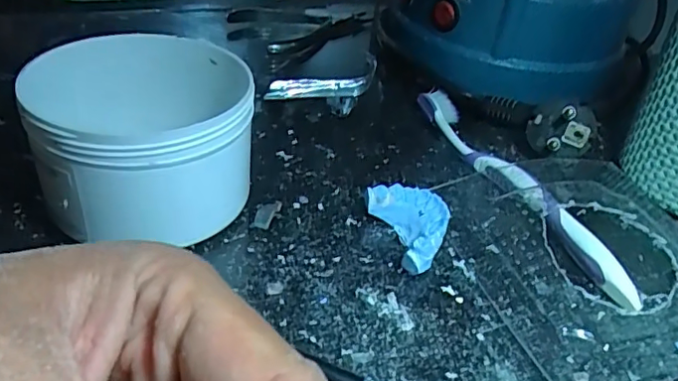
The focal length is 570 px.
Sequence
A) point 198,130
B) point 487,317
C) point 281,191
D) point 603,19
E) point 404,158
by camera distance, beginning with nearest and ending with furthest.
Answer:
point 198,130, point 487,317, point 281,191, point 404,158, point 603,19

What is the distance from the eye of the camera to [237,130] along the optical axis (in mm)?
230

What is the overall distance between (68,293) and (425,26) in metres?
0.328

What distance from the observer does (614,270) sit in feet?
0.828

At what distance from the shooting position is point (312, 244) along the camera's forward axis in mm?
257

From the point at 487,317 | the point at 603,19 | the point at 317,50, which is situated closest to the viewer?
the point at 487,317

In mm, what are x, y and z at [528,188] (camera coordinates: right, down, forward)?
(96, -1, 287)

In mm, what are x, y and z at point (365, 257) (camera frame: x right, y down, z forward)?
(12, 30, 256)

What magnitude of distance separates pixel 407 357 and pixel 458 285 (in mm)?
47

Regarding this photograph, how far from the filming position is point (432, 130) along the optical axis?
0.346m

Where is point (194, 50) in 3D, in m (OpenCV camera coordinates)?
(-0.070, -0.068, 0.276)

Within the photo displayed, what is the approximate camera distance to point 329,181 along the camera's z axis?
299mm

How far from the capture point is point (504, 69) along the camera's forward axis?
37.1cm

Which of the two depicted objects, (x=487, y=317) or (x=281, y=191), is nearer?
(x=487, y=317)

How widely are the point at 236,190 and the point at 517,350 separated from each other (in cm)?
13.6

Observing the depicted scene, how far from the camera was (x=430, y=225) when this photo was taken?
0.837 ft

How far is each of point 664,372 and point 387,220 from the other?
12.8 cm

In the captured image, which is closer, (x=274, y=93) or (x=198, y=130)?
(x=198, y=130)

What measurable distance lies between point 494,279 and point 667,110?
0.435ft

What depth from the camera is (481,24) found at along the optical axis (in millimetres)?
362

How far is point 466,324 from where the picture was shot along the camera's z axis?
229 millimetres

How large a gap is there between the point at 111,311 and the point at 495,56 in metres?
0.316
